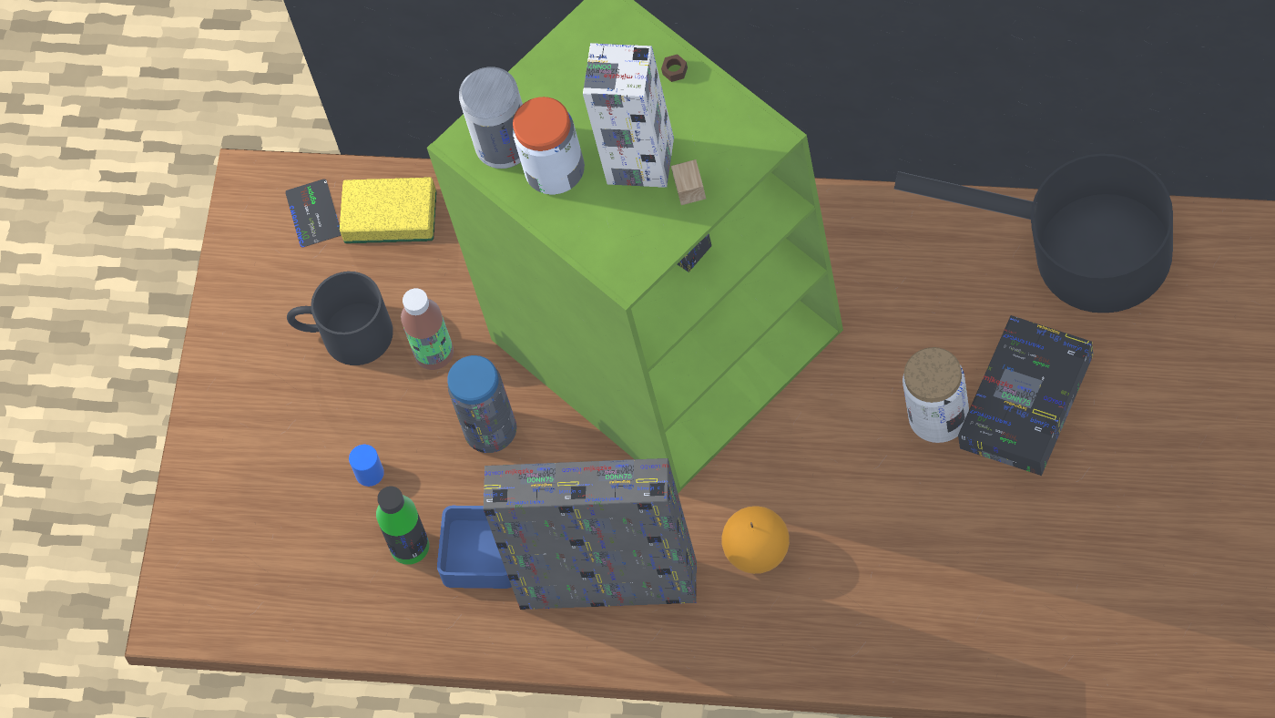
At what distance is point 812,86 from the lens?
20.170ft

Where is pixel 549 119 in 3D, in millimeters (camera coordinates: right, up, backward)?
(-97, 264, -5071)

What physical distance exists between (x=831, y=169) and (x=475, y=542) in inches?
42.35

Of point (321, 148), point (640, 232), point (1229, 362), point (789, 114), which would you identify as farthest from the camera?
point (321, 148)

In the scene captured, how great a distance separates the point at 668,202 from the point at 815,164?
1229mm

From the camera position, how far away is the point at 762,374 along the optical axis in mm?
5555

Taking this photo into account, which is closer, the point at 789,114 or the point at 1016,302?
the point at 1016,302

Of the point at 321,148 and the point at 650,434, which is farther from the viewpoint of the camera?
the point at 321,148

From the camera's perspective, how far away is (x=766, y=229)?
17.336 feet

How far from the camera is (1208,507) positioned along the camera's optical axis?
5409 mm

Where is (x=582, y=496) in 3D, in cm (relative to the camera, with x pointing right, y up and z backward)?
(-6.2, -15.5, -520.1)

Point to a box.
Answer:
(628, 115)

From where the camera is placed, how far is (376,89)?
6.309 meters

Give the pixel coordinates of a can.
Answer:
(492, 115)

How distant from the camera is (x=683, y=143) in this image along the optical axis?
203.43 inches

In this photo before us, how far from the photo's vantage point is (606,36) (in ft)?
17.203

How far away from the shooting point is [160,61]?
6.782 metres

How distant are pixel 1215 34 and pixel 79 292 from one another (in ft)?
5.702

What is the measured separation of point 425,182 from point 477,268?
30.7cm
